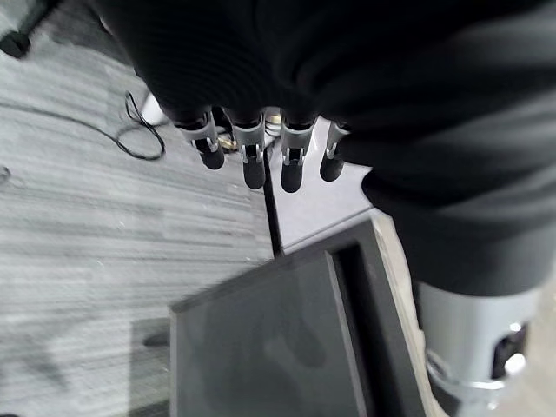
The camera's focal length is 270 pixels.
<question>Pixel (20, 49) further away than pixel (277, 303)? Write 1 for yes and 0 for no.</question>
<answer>1</answer>
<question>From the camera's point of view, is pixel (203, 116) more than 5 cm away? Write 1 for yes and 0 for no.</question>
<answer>1</answer>
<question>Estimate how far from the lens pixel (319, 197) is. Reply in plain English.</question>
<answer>I'd say 82.3 cm.</answer>
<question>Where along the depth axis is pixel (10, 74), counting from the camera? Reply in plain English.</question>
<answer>Estimated at 59.6 cm.</answer>
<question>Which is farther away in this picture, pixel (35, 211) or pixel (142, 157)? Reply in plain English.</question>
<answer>I'd go with pixel (142, 157).</answer>
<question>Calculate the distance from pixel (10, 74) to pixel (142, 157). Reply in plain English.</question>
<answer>About 31.3 cm, straight-line.</answer>
